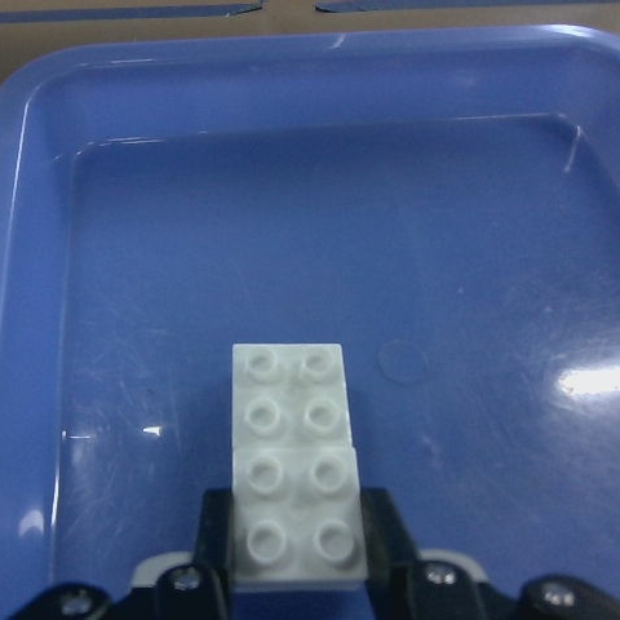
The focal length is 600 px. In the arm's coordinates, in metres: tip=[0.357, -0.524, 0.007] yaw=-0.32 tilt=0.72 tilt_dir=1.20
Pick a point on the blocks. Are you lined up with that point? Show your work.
Blocks: pixel (293, 452)
Spot straight below the gripper: (297, 530)
Error right in the image ≈ -0.001 m
Error up in the image ≈ 0.015 m
Image right, in the arm's axes = (cos(yaw), sin(yaw)) = (cos(-0.32), sin(-0.32)) = (0.949, -0.315)
Image up, in the arm's axes = (-sin(yaw), cos(yaw)) = (0.315, 0.949)
Move = error right × image right + error up × image up = -0.001 × (0.949, -0.315) + 0.015 × (0.315, 0.949) = (0.004, 0.015) m
Goal = tip + move = (0.357, -0.524) + (0.004, 0.015) = (0.361, -0.509) m
Distance to move = √(0.004² + 0.015²) = 0.016 m
Lined up (within 0.02 m)? 0.016 < 0.02, so yes
